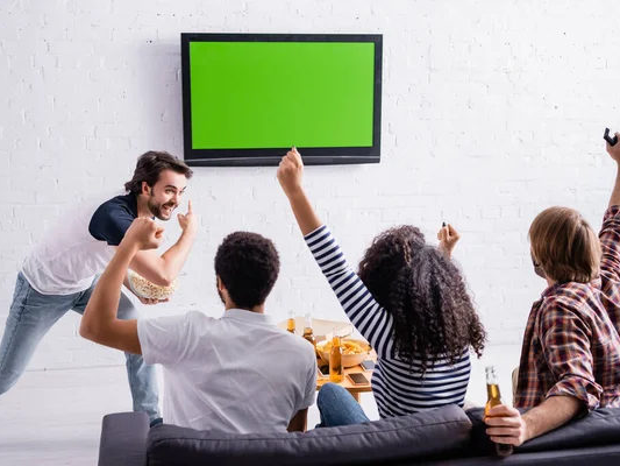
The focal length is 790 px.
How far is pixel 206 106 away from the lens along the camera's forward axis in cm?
411

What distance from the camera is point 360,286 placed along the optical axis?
6.48 ft

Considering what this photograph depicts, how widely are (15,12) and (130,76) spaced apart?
24.9 inches

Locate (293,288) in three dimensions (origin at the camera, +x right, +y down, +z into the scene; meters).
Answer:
(-0.09, 0.31, 4.44)

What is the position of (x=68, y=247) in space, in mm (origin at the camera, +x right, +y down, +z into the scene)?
(-880, 53, 2874)

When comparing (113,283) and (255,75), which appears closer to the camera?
(113,283)

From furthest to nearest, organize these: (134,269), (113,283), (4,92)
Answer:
(4,92), (134,269), (113,283)

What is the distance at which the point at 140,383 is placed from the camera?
3.13m

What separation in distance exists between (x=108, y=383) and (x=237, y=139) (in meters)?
1.42

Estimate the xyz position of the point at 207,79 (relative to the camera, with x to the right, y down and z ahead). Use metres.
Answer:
(-0.53, -0.79, 4.10)

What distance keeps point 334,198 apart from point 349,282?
2.46 m

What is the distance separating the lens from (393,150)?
4.43m

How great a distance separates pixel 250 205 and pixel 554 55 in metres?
1.92

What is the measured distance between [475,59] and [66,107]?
87.5 inches

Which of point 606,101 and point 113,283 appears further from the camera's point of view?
point 606,101

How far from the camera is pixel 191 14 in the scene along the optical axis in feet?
13.4

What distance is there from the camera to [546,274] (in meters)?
2.03

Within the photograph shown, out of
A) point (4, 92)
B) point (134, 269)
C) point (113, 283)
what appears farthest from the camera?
point (4, 92)

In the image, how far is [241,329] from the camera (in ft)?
6.30

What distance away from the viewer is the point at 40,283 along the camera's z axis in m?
2.94

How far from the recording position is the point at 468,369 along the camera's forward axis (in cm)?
208

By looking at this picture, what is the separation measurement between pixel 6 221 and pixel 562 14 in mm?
3232

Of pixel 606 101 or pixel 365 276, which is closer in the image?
pixel 365 276
